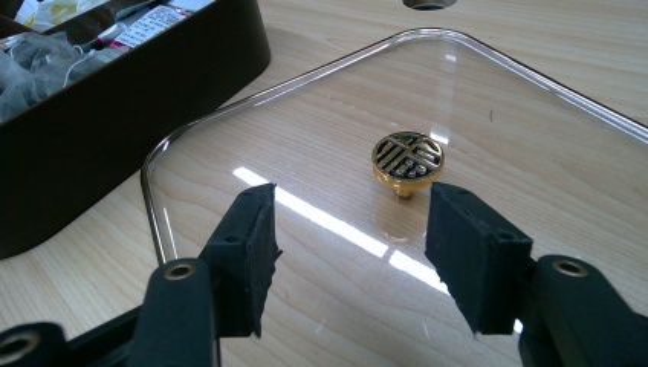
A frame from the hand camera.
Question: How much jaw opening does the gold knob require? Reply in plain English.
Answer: That'd be about 0.034 meters.

